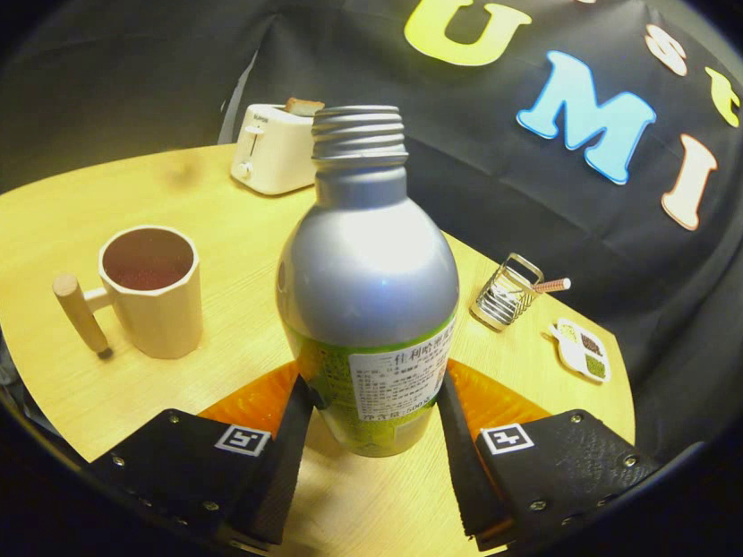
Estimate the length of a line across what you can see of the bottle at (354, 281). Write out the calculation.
True size ≈ 5.4 cm
Edge pixels: (277, 281), (458, 281)
Size in the image = 458 - 277 = 181 px
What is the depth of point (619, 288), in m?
0.570
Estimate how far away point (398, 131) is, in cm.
7.9
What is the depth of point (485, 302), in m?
0.396
